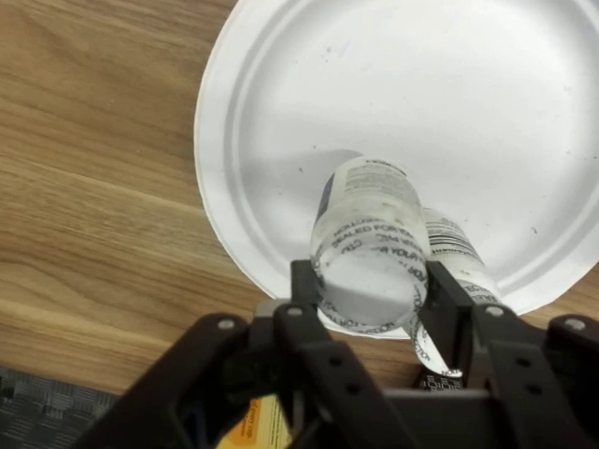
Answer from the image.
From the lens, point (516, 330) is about 11.8 cm away.
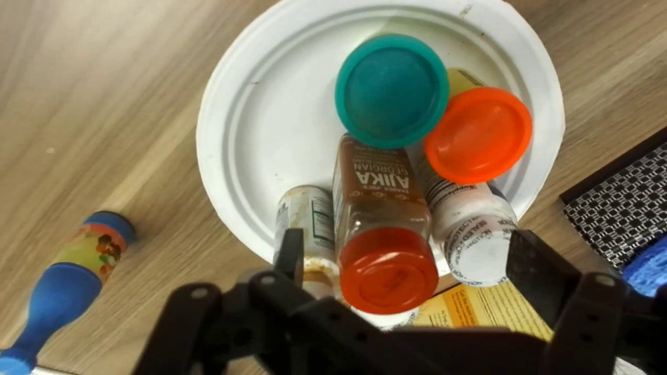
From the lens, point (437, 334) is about 9.5 cm away.
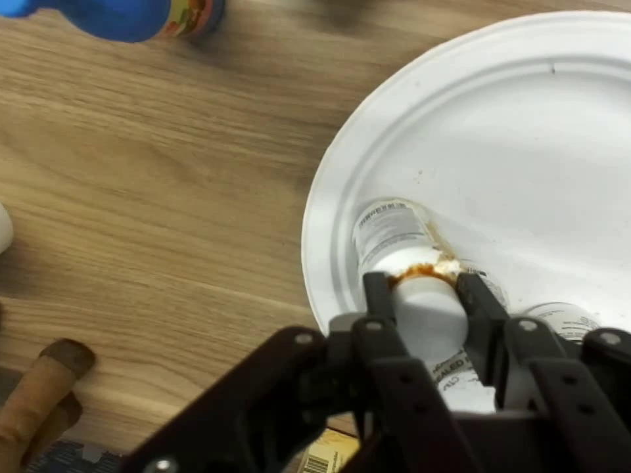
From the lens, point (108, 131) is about 25.6 cm away.
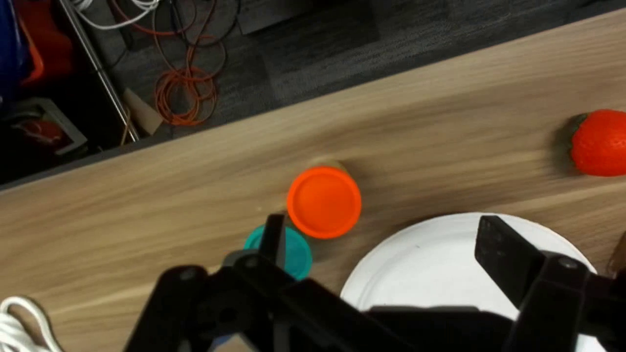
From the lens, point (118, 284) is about 34.7 cm away.
